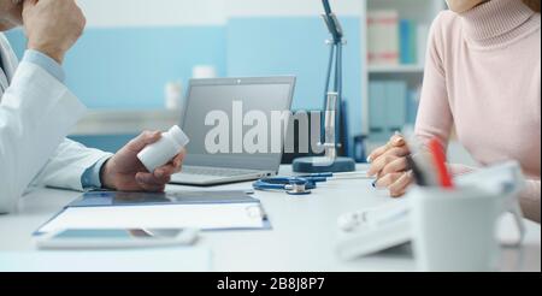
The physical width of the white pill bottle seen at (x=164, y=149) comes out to 0.04 metres.
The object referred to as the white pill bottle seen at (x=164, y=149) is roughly 0.09 metres long.
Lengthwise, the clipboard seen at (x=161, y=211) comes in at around 0.34 metres.
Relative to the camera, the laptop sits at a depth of 1.93 metres.
